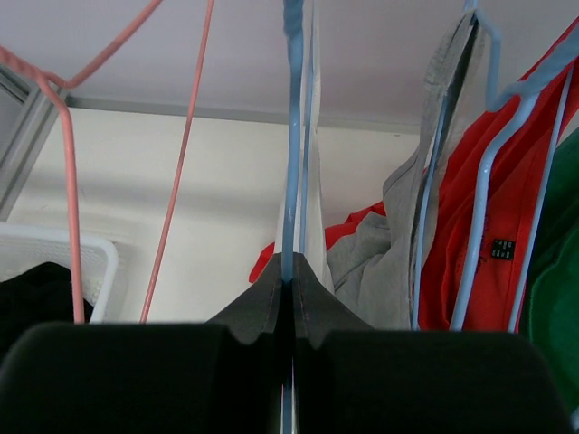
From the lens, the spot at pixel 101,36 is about 55.5 cm away.
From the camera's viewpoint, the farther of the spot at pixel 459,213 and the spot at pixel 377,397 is the spot at pixel 459,213.
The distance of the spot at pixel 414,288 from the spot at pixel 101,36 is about 60.4 cm.
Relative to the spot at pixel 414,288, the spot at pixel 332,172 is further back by 36.3 cm.
